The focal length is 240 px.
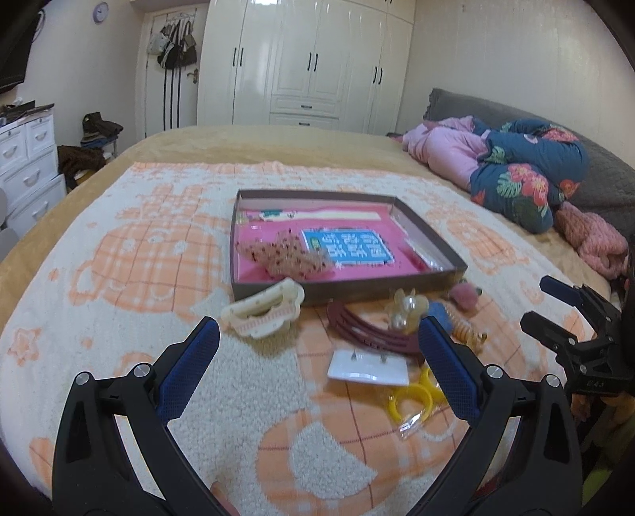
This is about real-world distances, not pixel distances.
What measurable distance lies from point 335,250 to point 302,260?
0.261ft

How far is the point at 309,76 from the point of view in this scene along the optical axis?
2.132 metres

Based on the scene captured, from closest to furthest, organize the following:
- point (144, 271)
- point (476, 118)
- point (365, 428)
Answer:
1. point (365, 428)
2. point (144, 271)
3. point (476, 118)

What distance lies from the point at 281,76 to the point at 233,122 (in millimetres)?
710

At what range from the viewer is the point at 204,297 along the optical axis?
23.5 cm

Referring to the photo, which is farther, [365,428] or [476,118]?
[476,118]

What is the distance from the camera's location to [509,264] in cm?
38.5

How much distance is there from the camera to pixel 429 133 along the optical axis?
3.147 ft

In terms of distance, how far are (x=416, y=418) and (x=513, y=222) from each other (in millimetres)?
792

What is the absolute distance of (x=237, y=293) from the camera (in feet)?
0.708

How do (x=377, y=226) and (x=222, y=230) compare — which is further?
(x=377, y=226)

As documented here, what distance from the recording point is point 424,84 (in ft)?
6.762

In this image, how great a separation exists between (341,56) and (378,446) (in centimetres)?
300.4

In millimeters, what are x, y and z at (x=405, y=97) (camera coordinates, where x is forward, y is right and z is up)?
(2417, 1076, 1911)

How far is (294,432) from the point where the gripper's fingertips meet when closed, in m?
0.093

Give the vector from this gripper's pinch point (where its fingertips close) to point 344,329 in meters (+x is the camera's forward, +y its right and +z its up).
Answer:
(0.087, 0.026, -0.036)

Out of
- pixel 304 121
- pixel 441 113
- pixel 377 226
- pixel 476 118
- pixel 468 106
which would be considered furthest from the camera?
pixel 304 121

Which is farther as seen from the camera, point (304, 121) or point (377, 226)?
point (304, 121)

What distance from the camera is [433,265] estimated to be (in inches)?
12.48

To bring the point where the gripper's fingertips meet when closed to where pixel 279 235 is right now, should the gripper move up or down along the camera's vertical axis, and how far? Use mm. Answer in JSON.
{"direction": "up", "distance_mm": 57}

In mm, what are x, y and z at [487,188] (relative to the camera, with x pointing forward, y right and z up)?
(662, 576, 219)

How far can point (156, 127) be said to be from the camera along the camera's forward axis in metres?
2.342

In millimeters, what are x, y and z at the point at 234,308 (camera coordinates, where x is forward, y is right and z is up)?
(201, -72, -48)

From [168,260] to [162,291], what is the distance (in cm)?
5.3

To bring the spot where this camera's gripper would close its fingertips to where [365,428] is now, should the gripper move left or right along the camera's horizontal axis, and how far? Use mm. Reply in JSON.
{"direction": "right", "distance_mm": 36}

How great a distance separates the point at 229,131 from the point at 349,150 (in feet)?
2.177

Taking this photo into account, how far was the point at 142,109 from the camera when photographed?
211.6 cm
